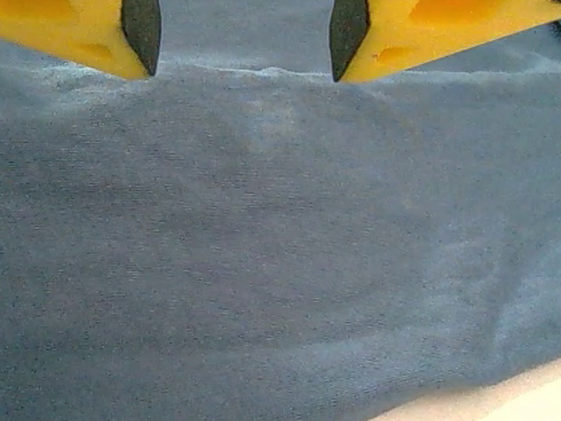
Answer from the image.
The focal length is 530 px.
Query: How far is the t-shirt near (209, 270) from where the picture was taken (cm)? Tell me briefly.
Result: The t-shirt near (209, 270) sits about 14.0 centimetres away.
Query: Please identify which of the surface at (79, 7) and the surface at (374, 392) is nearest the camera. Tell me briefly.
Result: The nearer one is the surface at (79, 7).
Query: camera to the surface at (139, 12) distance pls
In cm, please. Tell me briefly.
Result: Somewhere near 8.1 centimetres.
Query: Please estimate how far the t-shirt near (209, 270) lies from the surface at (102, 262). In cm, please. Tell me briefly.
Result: roughly 2.8 centimetres
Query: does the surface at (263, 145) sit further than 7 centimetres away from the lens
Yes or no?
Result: yes
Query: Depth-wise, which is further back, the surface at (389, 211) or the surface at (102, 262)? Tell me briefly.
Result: Farther: the surface at (389, 211)
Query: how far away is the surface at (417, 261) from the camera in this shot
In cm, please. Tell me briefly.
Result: That's 17.5 centimetres.
